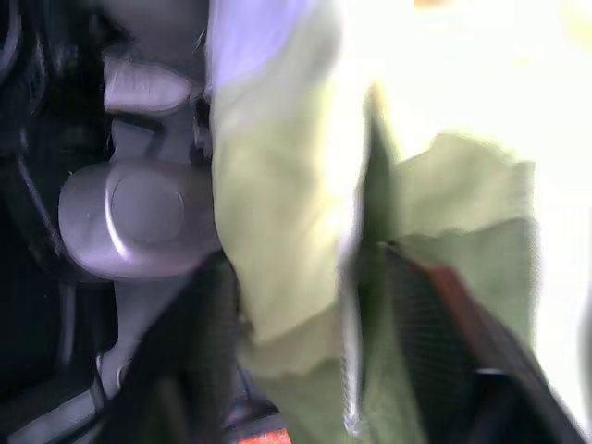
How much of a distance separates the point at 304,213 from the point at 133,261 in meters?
0.20

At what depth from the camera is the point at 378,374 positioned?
91 mm

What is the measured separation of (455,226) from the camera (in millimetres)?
94

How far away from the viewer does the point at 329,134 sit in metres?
0.08

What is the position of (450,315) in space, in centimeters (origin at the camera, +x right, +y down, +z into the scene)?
(2.9, 1.8, 6.7)

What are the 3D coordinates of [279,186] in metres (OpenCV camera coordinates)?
(-0.003, -0.008, 0.085)

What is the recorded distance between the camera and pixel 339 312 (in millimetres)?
88

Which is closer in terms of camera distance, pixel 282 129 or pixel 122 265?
pixel 282 129

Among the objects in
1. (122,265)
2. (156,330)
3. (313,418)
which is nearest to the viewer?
(156,330)

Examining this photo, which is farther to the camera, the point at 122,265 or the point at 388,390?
the point at 122,265

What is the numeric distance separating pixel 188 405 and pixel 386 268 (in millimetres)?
56

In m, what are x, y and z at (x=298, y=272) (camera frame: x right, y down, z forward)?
(0.002, 0.012, 0.086)

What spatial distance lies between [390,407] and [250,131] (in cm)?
7.7

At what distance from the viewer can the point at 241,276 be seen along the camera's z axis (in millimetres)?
90

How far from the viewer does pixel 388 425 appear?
0.09 metres

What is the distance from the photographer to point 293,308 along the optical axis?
88 mm

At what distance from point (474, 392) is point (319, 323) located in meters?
0.04

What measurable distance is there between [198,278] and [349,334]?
3.9cm

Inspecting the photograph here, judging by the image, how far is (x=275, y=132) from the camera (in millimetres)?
85

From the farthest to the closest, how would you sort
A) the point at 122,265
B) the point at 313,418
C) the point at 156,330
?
the point at 122,265 → the point at 313,418 → the point at 156,330

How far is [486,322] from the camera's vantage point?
6.8 cm
